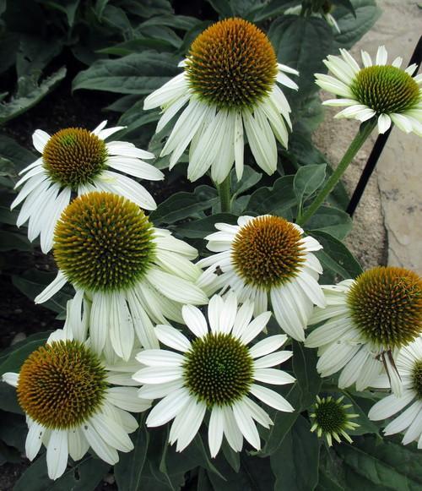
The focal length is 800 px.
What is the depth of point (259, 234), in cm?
31.0
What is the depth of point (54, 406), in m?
0.30
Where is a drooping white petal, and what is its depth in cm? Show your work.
Location: (215, 430)
Edges: (213, 456), (218, 406)
Size in pixels = sqrt((218 - 213)^2 + (456 - 406)^2) = 50 px
Actual size ≈ 1.8 cm
Distance = focal length * actual size / size in pixels = 800 * 1.8 / 50 = 28.8 cm
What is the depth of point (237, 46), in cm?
32.1
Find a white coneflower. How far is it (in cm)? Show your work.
Location: (120, 273)
Edges: (74, 200), (157, 346)
Size in pixels = sqrt((157 - 74)^2 + (346 - 200)^2) = 168 px
Actual size ≈ 6.3 cm
Distance = focal length * actual size / size in pixels = 800 * 6.3 / 168 = 30.0 cm
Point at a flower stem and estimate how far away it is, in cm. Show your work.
Location: (339, 169)
Edges: (301, 225), (375, 117)
Size in pixels = sqrt((375 - 301)^2 + (225 - 117)^2) = 131 px
Actual size ≈ 5.6 cm
Distance = focal length * actual size / size in pixels = 800 * 5.6 / 131 = 34.2 cm
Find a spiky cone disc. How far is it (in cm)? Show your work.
Location: (103, 242)
Edges: (59, 220), (149, 264)
Size in pixels = sqrt((149 - 59)^2 + (264 - 220)^2) = 100 px
Actual size ≈ 3.7 cm
Distance = focal length * actual size / size in pixels = 800 * 3.7 / 100 = 29.6 cm
